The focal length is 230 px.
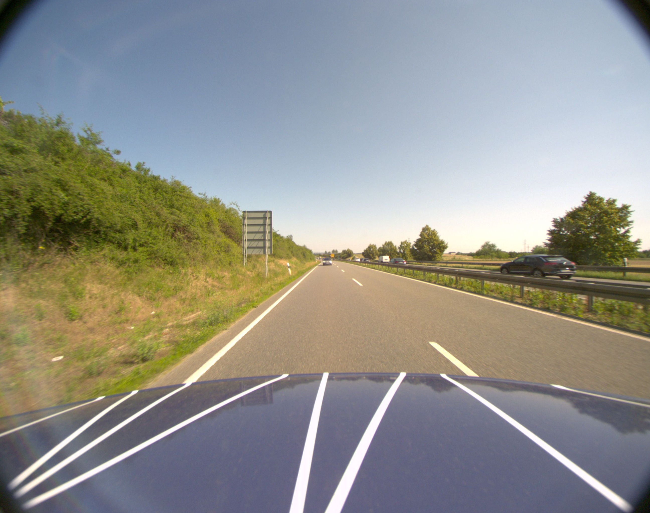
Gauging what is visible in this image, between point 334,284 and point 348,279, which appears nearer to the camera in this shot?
point 334,284

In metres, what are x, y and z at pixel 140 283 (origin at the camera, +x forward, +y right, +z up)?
(7.85, -6.41, -0.84)

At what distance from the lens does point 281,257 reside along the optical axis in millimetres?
34035

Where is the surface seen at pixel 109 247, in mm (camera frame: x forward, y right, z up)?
(8101, -7701, 414)

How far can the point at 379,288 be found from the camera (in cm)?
1156

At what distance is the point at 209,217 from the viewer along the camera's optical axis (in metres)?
15.6

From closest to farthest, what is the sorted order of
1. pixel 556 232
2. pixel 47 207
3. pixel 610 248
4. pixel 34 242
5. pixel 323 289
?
1. pixel 47 207
2. pixel 34 242
3. pixel 323 289
4. pixel 610 248
5. pixel 556 232

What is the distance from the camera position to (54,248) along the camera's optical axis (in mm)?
6393

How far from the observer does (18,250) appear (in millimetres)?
5841

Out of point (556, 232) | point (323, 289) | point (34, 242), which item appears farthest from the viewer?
point (556, 232)

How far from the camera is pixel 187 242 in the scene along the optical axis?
1175cm

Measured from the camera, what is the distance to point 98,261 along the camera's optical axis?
7.25m

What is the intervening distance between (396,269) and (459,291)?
1376cm

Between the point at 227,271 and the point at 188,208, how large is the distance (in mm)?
4585

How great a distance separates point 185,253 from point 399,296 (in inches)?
413

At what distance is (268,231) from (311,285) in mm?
7868

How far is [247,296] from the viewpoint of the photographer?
1029 centimetres

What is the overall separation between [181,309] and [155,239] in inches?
144

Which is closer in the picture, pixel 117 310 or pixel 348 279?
pixel 117 310

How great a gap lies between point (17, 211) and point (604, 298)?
1339 cm

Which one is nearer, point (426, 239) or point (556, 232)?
point (556, 232)

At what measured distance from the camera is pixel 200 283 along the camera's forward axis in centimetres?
1059

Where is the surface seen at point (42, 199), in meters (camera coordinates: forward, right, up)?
(5.31, -6.61, 1.40)
